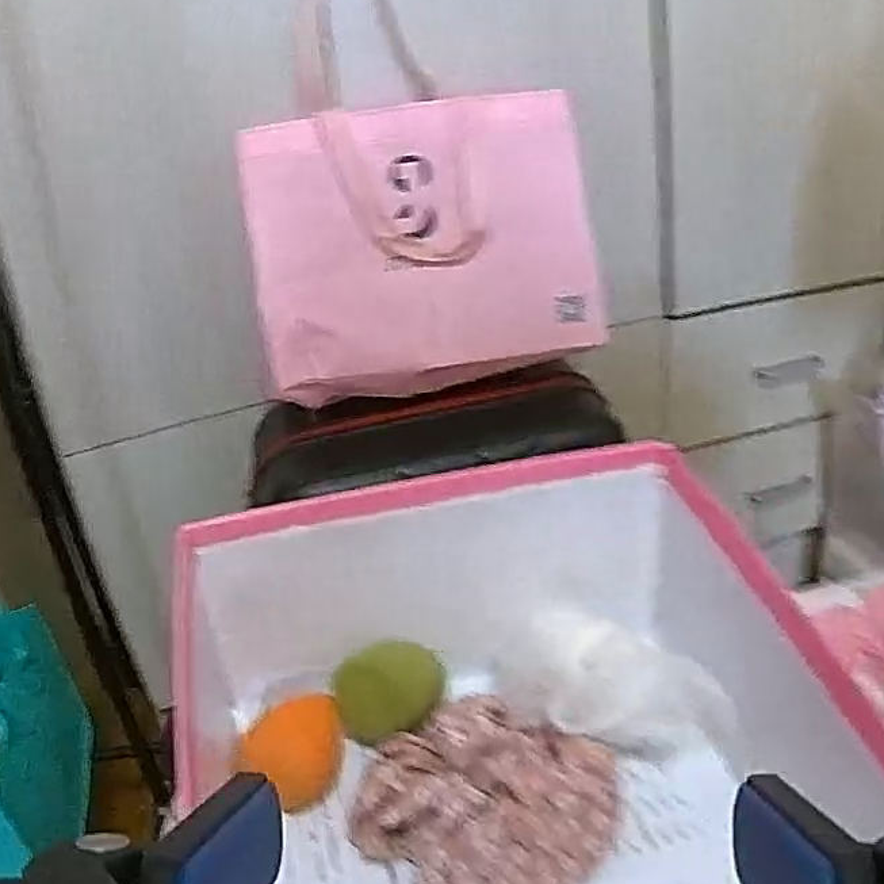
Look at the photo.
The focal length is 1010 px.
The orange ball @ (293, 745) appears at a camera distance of 38.9 centimetres.
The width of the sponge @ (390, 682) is 4.7 centimetres.
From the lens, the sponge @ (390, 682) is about 41.2 centimetres away.
